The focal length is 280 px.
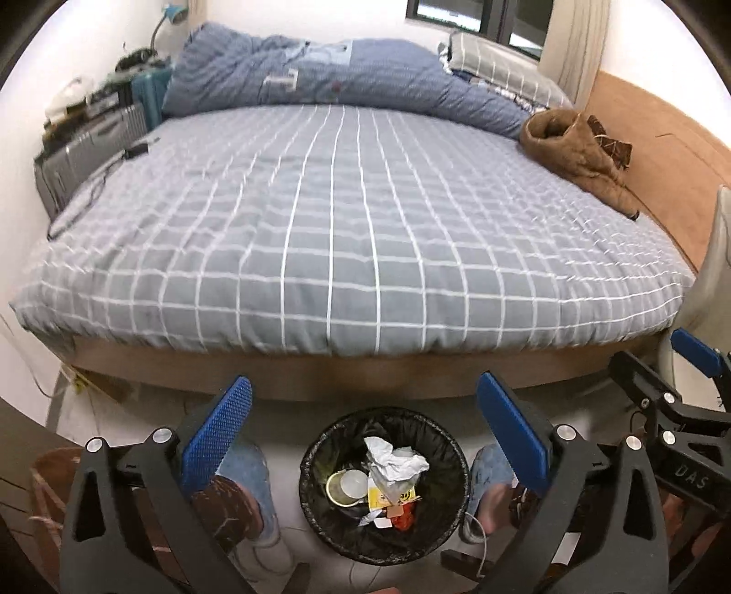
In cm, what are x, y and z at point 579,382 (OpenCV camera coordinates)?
(78.1, 29.6, 76.2)

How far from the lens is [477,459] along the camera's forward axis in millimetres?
603

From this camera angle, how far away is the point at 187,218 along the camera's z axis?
316 mm

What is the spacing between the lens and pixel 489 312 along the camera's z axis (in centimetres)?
29.3

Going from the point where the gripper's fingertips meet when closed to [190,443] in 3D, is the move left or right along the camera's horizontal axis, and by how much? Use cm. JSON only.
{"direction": "left", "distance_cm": 5.1}

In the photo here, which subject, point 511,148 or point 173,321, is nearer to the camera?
point 173,321

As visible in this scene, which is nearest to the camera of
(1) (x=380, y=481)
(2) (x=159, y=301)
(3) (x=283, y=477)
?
(2) (x=159, y=301)

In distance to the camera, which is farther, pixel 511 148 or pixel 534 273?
pixel 511 148

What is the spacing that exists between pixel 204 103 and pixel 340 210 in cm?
91.3

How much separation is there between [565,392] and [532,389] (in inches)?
6.34

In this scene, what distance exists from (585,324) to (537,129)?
0.758 meters

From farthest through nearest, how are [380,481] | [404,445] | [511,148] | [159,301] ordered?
[511,148], [404,445], [380,481], [159,301]

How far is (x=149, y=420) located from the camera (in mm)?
593

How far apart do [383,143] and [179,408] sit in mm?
884

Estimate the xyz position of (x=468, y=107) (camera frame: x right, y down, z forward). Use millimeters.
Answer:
(406, -737, 833)

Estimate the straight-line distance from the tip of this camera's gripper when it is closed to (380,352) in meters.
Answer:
0.157

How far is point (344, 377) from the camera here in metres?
0.376

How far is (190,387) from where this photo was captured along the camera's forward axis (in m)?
0.420

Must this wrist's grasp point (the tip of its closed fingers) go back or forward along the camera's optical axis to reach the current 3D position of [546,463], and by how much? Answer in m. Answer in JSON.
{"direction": "back", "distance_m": 0.073}

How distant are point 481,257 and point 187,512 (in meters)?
0.347

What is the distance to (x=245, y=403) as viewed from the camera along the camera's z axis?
0.105 m

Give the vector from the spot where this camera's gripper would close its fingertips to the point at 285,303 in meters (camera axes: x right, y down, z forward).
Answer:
(-0.077, -0.032, 0.142)

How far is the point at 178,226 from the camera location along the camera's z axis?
303 mm

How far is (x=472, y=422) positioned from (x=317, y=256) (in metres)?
0.648

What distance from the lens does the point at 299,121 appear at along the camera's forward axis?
689 millimetres

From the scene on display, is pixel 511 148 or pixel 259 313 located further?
pixel 511 148

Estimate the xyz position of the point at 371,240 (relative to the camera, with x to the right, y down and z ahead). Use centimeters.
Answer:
(1.0, -6.9, 31.9)
